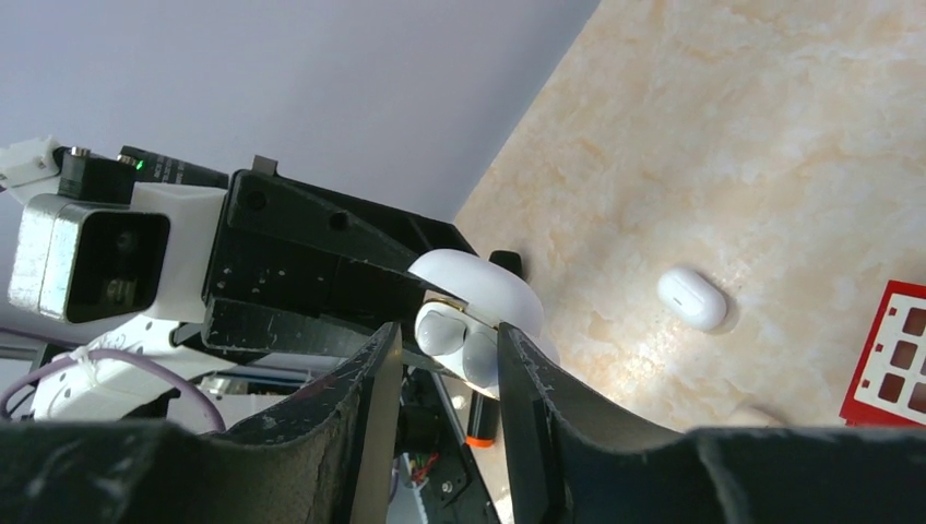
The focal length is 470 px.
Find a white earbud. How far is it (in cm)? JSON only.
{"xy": [441, 330], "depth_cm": 16.1}
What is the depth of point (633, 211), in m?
0.505
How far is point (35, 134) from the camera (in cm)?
53.9
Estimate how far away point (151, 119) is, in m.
0.573
